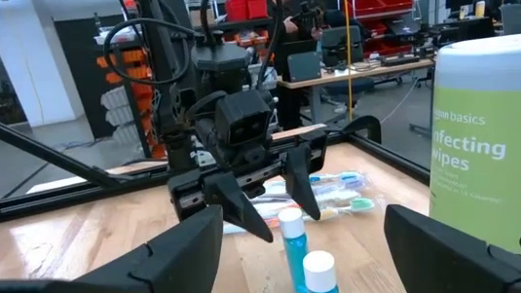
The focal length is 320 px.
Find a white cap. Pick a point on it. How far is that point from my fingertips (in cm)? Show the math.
Where the fingertips would meet: at (301, 217), depth ≈ 10.9 cm
White cap: at (320, 276), depth ≈ 22.1 cm
Forward = object depth - fingertip depth = 22.1 - 10.9 = 11.2 cm
Right of the fingertips ≈ 2.4 cm
Down from the fingertips ≈ 6.1 cm
Distance = √(forward² + right² + down²) = √(11.2² + 2.4² + 6.1²) = 13.0 cm
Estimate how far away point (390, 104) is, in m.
3.75
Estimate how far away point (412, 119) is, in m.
3.45
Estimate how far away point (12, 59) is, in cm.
410.5
